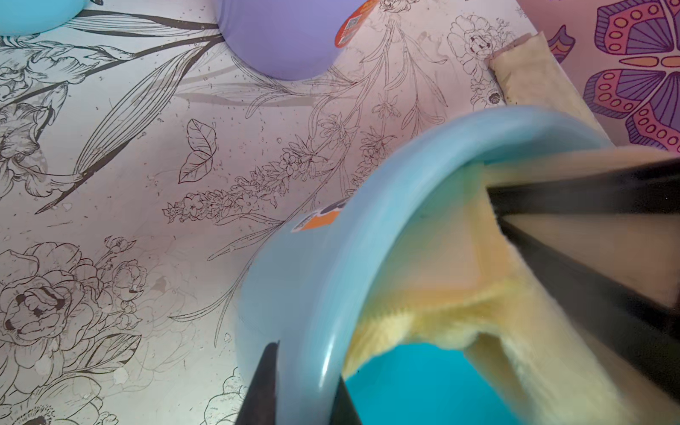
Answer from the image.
[request] How far is the lavender bucket at (281, 13) from the spot at (34, 308)?
(A) 19.9cm
(B) 13.1cm
(C) 8.6cm
(D) 30.3cm
[reply] (D)
[request] What's the distance to the lavender bucket at (281, 13) from the camera position?
(A) 49.3cm
(B) 107.2cm
(C) 22.7cm
(D) 10.5cm
[reply] (C)
[request] Need to know the nearer one: the spot at (202, 218) or the spot at (520, 75).
(A) the spot at (202, 218)
(B) the spot at (520, 75)
[reply] (A)
[request] Of the two, the spot at (25, 344) and the spot at (443, 25), which one is farther back?
(A) the spot at (25, 344)
(B) the spot at (443, 25)
[reply] (B)
[request] Give me the range from the camera to the spot at (21, 204).
(A) 195.0cm
(B) 43.8cm
(C) 20.8cm
(D) 92.5cm
[reply] (C)
[request] Depth of the spot at (17, 310) from the viewer?
(A) 5.4cm
(B) 12.8cm
(C) 8.4cm
(D) 19.7cm
[reply] (D)
